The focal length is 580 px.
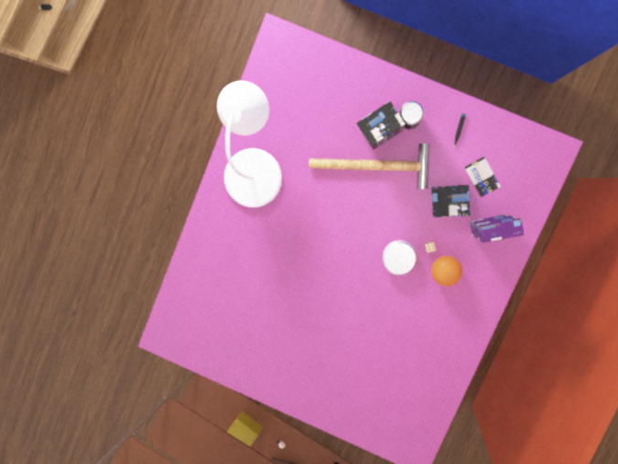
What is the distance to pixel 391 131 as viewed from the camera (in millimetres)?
1280

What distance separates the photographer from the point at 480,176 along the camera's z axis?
1.42 m

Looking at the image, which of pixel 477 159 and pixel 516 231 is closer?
pixel 516 231

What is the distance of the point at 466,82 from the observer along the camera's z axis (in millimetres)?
2143

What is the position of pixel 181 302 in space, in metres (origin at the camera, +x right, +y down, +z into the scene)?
(-0.340, 0.188, 1.560)

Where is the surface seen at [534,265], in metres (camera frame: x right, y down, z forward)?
(0.856, 0.127, 2.167)

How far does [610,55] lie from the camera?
2063 mm

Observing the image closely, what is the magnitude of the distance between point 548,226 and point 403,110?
1.12 meters

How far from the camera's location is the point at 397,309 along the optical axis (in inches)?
58.24

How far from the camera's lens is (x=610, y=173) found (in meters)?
2.10

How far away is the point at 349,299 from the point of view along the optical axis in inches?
58.84

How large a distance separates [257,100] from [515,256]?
0.73 meters

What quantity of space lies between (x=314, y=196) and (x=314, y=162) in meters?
0.09

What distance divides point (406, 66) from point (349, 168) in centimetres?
90.0

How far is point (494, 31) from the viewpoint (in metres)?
1.80

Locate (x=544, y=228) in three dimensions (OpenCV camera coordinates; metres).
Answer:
(0.888, -0.012, 2.149)

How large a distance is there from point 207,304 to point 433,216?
0.64 metres

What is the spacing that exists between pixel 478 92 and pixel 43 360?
2.08 m

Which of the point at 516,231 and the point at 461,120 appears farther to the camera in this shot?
the point at 461,120

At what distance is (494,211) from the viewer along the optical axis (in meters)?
1.42
